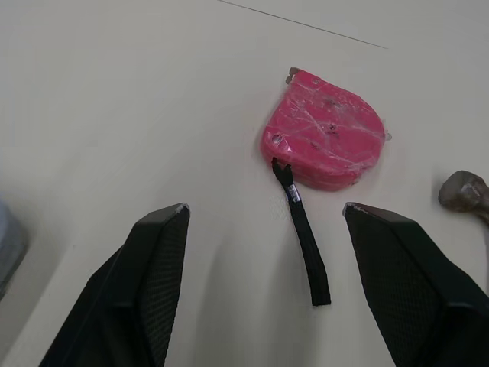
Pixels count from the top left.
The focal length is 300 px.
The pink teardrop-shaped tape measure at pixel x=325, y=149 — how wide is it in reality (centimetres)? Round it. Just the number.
6
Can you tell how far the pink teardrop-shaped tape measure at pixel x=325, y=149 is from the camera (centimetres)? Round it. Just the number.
15
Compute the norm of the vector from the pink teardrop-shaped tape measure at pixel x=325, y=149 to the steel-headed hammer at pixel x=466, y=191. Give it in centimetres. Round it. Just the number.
7
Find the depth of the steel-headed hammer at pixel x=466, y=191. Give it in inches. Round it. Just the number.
6
